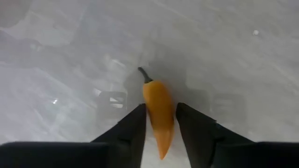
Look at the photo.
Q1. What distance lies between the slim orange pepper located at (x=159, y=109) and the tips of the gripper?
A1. 1.6cm.

